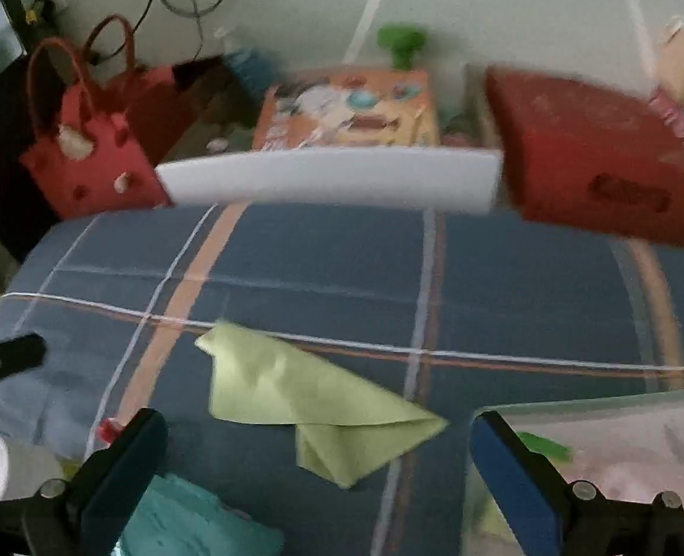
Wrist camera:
> Depth to the spot at (x=5, y=242), please. Tell me briefly.
Close to 43.5 cm.
> From the camera's viewpoint, is the spot at (x=204, y=105) closer in than the spot at (x=437, y=124)? Return a boolean.
false
> How far does the camera sit from the spot at (x=213, y=446)? Tell me briefly.
Looks like 21.7 cm.
> What depth would a depth sensor at the camera report for the spot at (x=52, y=439)? Tell me briefly.
Estimated at 22.3 cm.
> Checking: how far is the spot at (x=57, y=197) from my camera right now? Answer in a sentence.
Its depth is about 47.7 cm.
